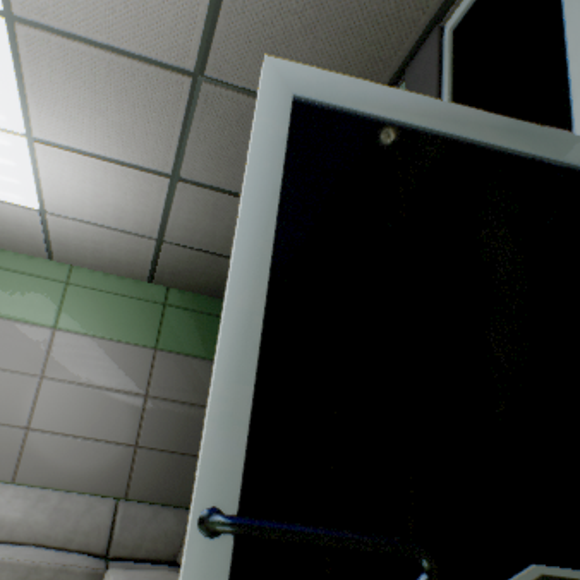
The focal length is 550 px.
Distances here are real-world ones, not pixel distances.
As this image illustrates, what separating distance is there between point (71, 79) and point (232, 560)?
123 inches

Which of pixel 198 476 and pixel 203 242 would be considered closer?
pixel 198 476

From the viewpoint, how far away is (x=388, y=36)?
2815 millimetres

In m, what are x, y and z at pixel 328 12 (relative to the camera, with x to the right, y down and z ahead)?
(0.17, -1.29, 2.72)

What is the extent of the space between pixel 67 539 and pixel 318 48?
4.14 meters

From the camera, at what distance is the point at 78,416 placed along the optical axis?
501 cm

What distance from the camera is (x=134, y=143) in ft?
12.2

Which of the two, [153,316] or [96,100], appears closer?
[96,100]

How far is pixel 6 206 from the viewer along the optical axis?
15.1ft

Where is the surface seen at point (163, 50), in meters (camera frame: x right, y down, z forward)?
(-0.68, -1.26, 3.00)

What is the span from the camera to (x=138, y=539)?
4.55 m

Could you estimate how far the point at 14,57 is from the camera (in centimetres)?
315

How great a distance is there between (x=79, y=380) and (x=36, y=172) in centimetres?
203

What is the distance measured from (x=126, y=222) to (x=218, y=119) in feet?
5.31

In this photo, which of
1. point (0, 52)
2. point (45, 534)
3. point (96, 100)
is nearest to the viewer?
point (0, 52)

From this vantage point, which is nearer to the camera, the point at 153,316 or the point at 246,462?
the point at 246,462

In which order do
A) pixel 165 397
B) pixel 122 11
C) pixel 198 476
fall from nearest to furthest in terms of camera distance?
pixel 198 476
pixel 122 11
pixel 165 397

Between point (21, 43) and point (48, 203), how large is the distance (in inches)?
65.7

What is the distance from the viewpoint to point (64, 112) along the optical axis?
350cm

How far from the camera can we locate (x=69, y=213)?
461 centimetres

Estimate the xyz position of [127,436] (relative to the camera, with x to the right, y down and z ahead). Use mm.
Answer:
(-1575, 1425, 5093)

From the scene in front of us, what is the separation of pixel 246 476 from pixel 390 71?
8.48ft

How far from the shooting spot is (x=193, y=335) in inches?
224
